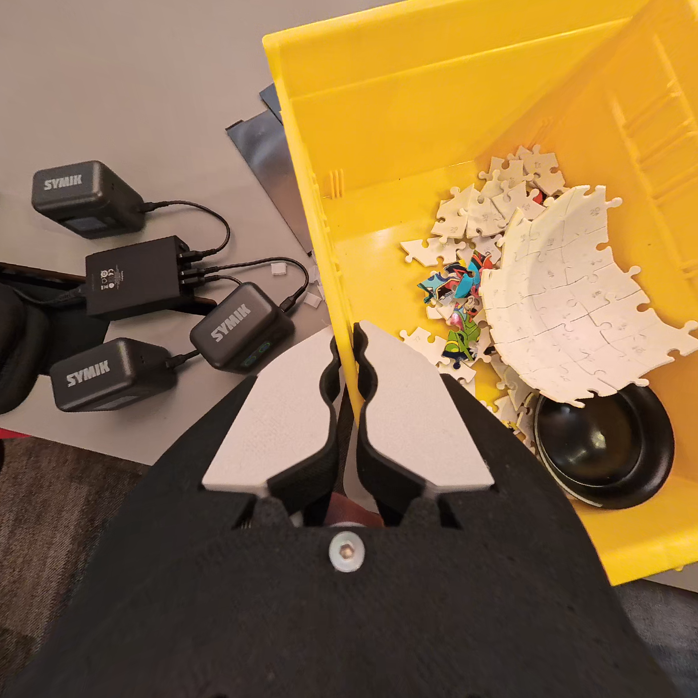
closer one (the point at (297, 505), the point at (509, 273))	The point at (297, 505)
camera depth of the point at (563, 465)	192 mm
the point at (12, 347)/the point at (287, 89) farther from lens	The point at (12, 347)
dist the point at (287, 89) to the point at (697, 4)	198 mm
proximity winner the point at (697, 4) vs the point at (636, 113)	The point at (697, 4)
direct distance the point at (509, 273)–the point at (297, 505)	195 mm
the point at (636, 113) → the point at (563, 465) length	215 mm
